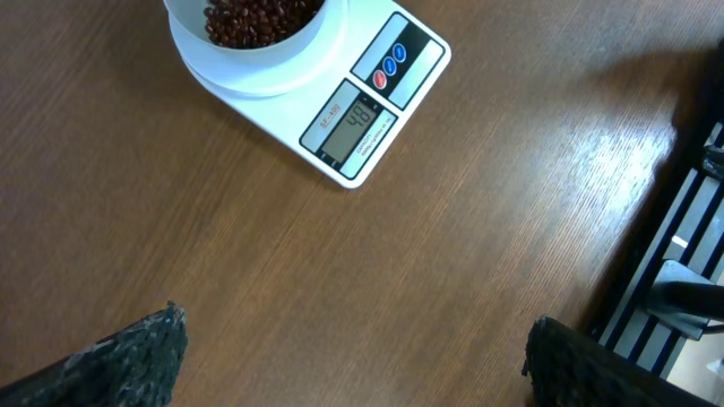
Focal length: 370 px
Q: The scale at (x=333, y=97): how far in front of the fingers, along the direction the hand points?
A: 240 mm
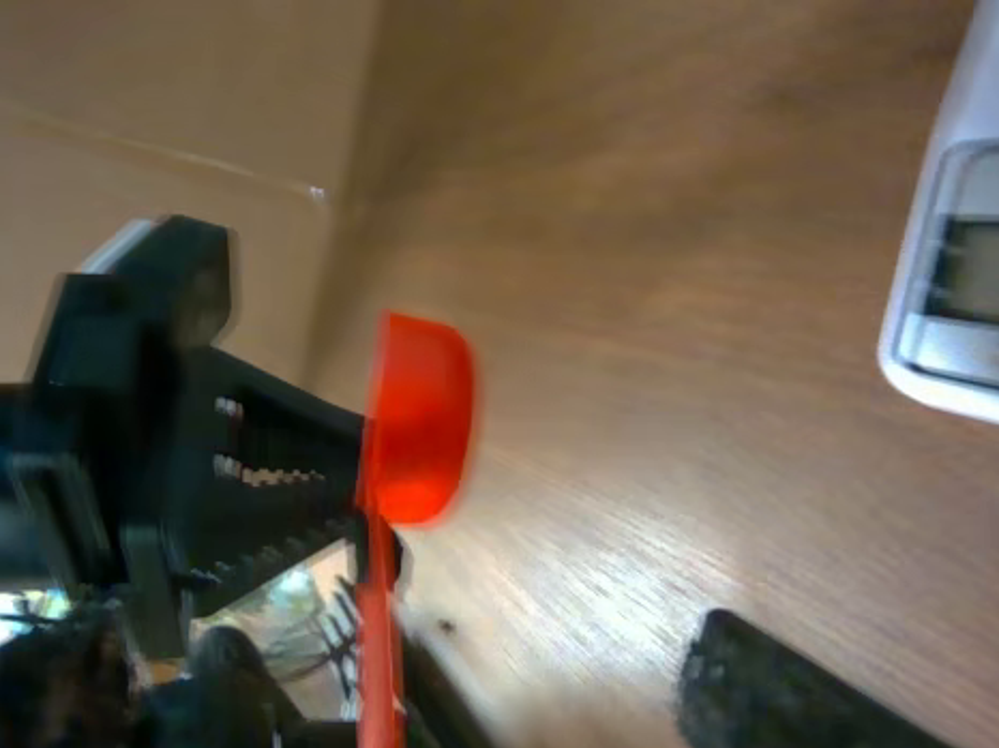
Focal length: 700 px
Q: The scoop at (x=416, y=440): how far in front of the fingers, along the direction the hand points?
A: 75 mm
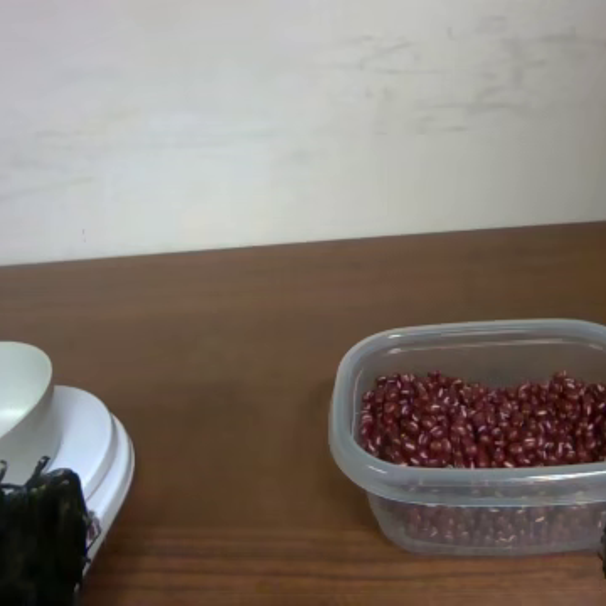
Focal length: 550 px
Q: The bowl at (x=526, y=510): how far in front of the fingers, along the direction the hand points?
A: 104 mm
